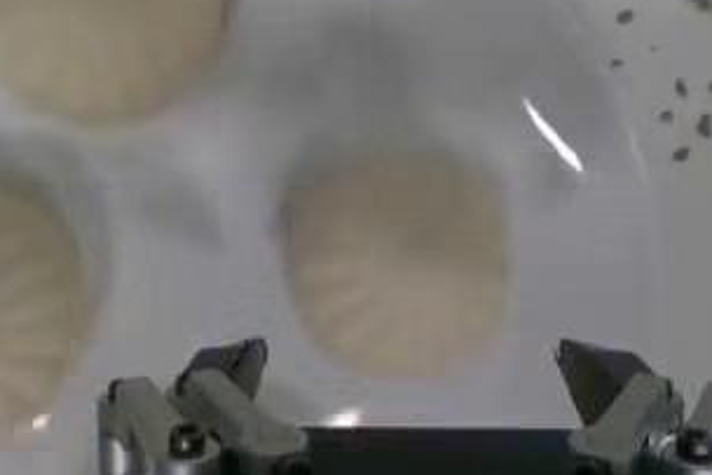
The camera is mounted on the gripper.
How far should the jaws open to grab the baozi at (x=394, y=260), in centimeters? Approx. 8.7 cm.
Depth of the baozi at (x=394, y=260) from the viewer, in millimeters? Approx. 289 mm.
